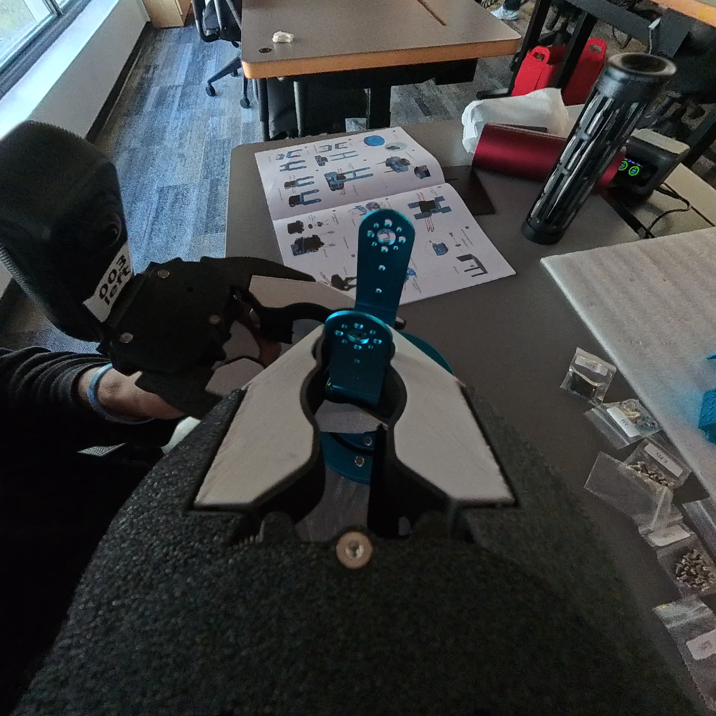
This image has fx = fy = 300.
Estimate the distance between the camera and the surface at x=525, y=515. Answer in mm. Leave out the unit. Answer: 60
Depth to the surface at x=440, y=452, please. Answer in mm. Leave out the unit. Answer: 73
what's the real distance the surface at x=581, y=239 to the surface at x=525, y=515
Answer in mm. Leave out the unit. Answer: 499
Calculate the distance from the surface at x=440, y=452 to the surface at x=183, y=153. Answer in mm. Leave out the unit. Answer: 2666
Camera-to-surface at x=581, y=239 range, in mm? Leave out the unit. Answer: 423
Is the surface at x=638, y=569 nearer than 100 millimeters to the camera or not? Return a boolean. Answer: False
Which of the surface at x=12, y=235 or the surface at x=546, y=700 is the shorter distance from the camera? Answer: surface at x=546, y=700
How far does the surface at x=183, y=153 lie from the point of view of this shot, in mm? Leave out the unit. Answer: 2010
